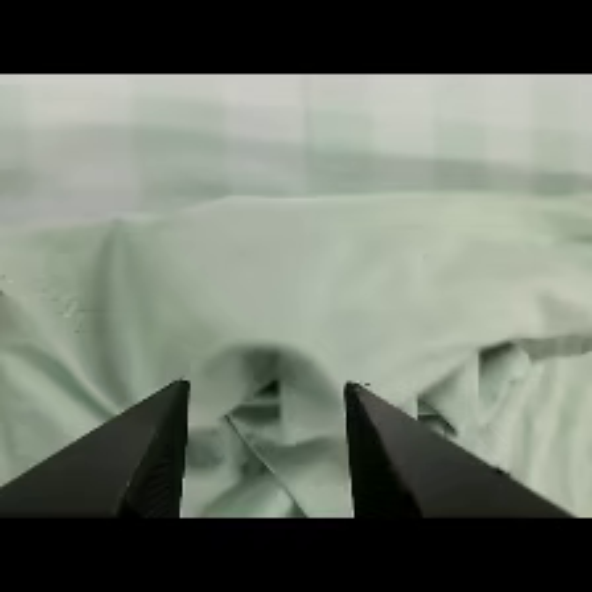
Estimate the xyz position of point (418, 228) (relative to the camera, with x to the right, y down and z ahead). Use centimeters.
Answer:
(7.2, -3.9, 31.8)

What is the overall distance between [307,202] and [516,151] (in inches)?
5.55

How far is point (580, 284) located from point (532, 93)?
0.114m

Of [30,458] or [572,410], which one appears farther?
[572,410]

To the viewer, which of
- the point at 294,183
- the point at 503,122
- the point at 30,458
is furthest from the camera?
the point at 503,122

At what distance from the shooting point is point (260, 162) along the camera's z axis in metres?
0.269

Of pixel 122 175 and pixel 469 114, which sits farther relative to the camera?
pixel 469 114

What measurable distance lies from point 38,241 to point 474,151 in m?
0.224

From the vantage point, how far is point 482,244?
342 millimetres

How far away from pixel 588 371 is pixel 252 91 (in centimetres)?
26.8

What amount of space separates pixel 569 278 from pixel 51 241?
292mm

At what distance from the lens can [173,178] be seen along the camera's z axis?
0.818 feet

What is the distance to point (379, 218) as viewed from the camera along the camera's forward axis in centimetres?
30.4

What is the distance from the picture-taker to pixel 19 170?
221mm

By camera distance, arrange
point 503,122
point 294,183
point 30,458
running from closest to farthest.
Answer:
point 30,458, point 294,183, point 503,122

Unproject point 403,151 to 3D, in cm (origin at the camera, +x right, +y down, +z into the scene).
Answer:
(6.2, -7.5, 30.8)

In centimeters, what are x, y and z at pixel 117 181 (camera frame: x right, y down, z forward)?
(-5.9, -4.7, 23.8)

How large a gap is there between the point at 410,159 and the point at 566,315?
141 mm

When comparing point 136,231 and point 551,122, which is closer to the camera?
point 136,231

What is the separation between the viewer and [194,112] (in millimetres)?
253

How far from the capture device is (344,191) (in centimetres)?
29.1

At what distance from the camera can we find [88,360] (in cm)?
23.4

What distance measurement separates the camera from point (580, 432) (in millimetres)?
383
